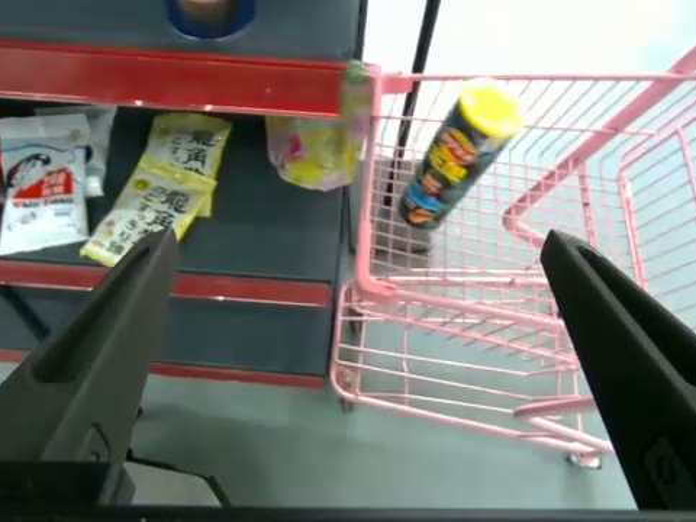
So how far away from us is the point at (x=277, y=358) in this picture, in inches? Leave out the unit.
41
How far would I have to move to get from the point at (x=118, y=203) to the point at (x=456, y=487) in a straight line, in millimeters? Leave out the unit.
920
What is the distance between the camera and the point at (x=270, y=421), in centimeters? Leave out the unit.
110
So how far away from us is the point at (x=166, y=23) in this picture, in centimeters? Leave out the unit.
32
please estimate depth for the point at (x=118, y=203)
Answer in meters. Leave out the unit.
0.71
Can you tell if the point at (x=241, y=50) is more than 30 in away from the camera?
nope
